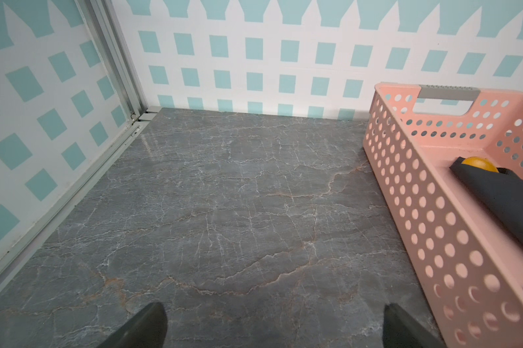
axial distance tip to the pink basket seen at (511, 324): 12 mm.
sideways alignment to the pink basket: 127 mm right.
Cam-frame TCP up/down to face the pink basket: Down.
